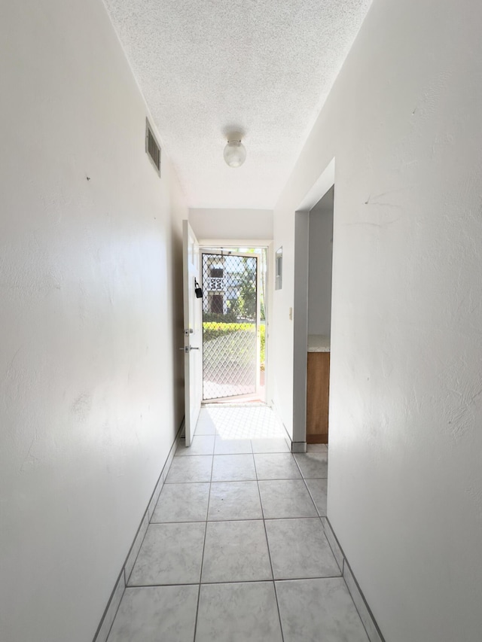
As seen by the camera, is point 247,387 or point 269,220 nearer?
point 269,220

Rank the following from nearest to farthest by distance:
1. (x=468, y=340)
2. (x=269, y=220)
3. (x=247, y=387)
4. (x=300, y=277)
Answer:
(x=468, y=340)
(x=300, y=277)
(x=269, y=220)
(x=247, y=387)

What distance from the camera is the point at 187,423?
256 centimetres

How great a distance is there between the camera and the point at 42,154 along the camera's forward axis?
732 mm

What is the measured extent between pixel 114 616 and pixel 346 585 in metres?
0.98

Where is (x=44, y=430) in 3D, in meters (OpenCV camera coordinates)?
(-0.49, 0.27, 0.74)

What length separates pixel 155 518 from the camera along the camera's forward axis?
1741 mm

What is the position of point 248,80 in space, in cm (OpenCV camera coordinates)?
(4, -117, 146)

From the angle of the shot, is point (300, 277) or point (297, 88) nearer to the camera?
point (297, 88)

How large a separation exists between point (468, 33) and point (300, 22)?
0.79 m

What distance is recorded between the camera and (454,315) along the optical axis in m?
0.69

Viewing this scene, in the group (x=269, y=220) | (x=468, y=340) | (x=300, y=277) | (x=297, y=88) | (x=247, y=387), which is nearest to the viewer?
(x=468, y=340)

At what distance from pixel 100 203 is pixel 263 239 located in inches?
101

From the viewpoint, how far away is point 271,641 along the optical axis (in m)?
1.12

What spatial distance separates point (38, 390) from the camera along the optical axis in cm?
72

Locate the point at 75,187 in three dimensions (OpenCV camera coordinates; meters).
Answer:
(-0.49, -0.40, 0.90)

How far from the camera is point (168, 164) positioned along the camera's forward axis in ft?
7.45

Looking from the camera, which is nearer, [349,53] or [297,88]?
[349,53]

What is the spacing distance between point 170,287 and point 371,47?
6.12 ft

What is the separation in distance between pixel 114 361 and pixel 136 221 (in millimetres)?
739

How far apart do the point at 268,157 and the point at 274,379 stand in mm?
2248

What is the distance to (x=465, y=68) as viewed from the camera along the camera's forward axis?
25.6 inches

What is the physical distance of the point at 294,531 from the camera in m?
1.65
